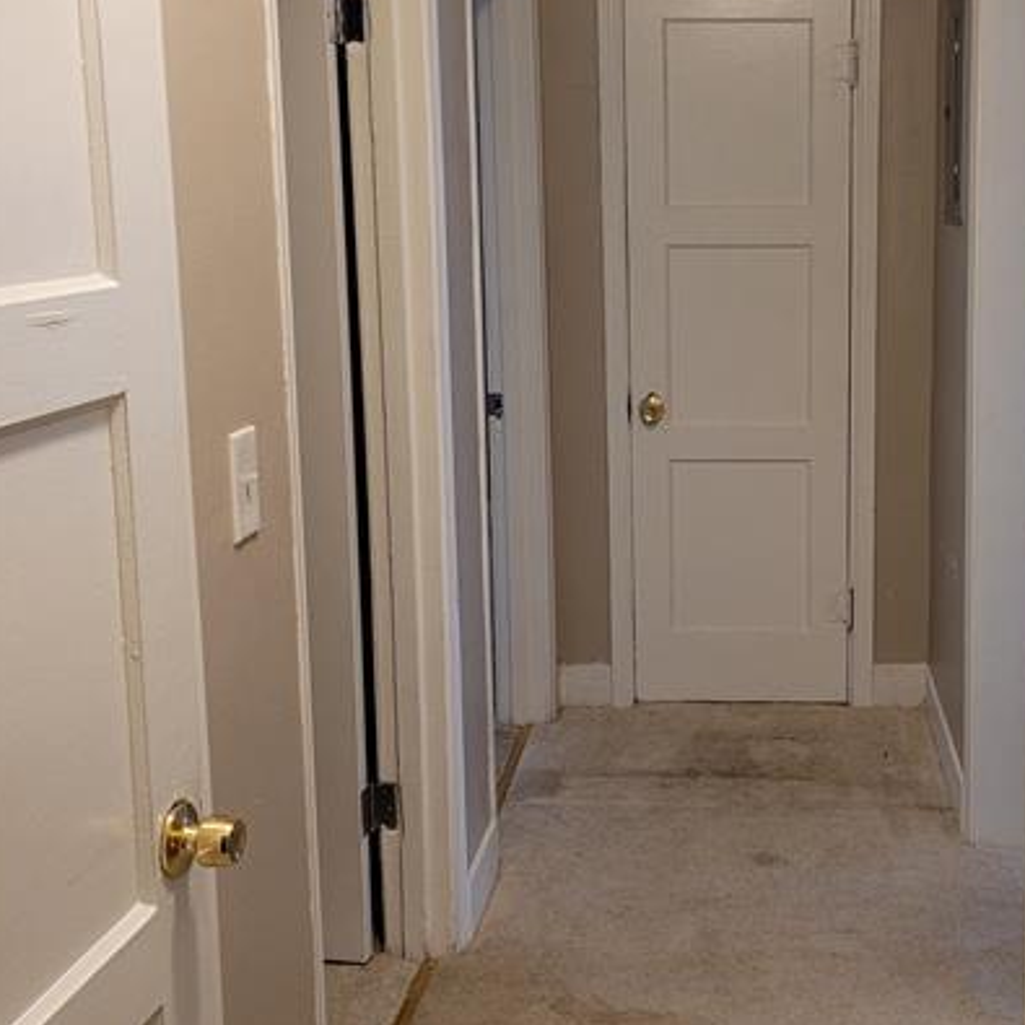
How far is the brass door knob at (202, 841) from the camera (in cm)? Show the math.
Edge pixels: (157, 841), (247, 841)
Actual span ≈ 8.8 cm
Span in the image = 247 - 157 = 90 px
Focal length ≈ 1500 px
Depth = focal length · actual span / span in the image = 1500 · 8.8 / 90 = 146.7 cm
